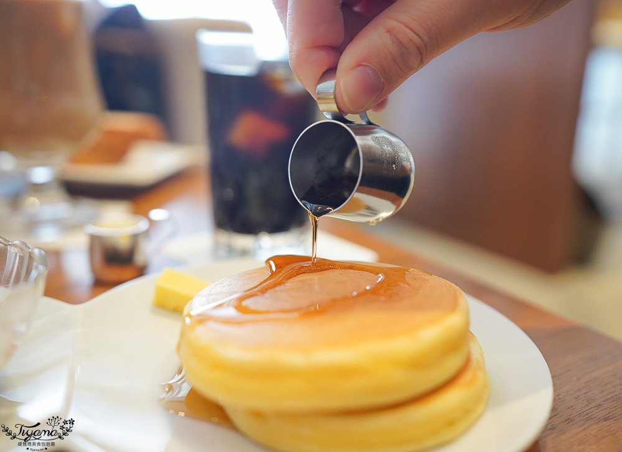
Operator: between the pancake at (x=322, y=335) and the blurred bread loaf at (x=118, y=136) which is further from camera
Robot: the blurred bread loaf
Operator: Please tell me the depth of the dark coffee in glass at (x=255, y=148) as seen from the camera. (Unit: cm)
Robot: Maybe 42.7 centimetres.
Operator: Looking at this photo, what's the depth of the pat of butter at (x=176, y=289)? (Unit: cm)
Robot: It's about 32.0 centimetres away.
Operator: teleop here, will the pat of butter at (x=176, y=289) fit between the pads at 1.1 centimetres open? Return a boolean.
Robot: False
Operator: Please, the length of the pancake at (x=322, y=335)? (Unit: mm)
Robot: I'd say 101 millimetres.
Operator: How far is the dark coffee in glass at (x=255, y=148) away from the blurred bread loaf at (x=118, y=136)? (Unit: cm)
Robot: Just about 26.3 centimetres.
